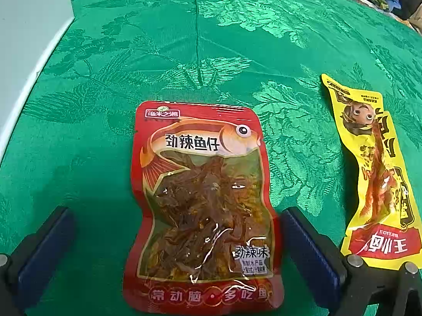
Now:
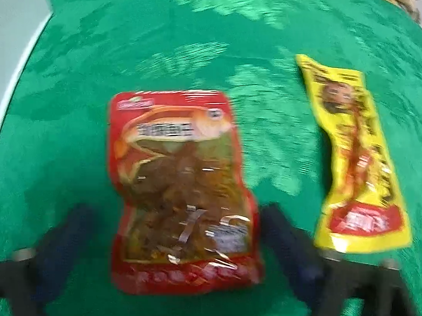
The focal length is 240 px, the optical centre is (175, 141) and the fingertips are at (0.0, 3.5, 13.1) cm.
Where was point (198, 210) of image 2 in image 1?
[222, 228]
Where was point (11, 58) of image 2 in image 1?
[30, 57]
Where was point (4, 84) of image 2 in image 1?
[21, 82]
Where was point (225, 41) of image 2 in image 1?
[250, 57]
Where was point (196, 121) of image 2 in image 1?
[223, 136]
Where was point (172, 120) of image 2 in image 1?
[199, 133]
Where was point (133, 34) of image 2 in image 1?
[156, 44]
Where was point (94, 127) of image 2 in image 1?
[113, 133]
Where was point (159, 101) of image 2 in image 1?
[186, 113]
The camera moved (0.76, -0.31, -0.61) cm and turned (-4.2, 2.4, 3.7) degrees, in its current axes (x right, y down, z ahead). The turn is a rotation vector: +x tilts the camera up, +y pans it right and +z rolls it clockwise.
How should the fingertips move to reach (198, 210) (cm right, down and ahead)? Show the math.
Match in image 1: (222, 228)
Lens distortion: too large to triangulate
Estimated depth: about 10.7 cm
Right of the camera = (x - centre x) * depth / focal length = (198 - 175) * 10.7 / 240 = 1.0 cm
Down from the camera = (y - centre y) * depth / focal length = (210 - 141) * 10.7 / 240 = 3.1 cm
From the fingertips = (right, down, depth) - fingertips = (1.0, 3.1, 10.7) - (0.0, 3.5, 13.1) = (1.0, -0.4, -2.4) cm
Would closing now pinch that exact spot? yes
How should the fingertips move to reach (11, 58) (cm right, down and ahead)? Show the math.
Match in image 1: (30, 57)
Lens distortion: too large to triangulate
Estimated depth: about 16.2 cm
Right of the camera: about -14.1 cm
Down from the camera: about -7.2 cm
From the fingertips = (right, down, depth) - fingertips = (-14.1, -7.2, 16.2) - (0.0, 3.5, 13.1) = (-14.1, -10.7, 3.1) cm
Would closing now pinch that exact spot? no
